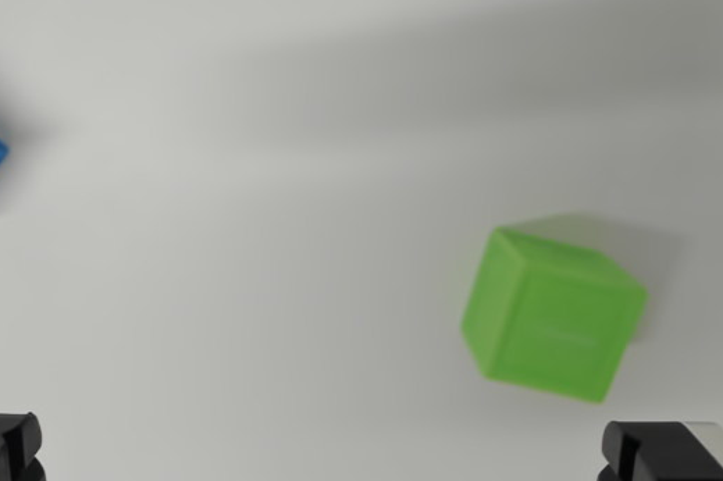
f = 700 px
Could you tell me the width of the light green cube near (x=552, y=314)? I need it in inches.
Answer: 2.9 in.
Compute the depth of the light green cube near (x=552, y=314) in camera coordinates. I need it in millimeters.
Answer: 294 mm.
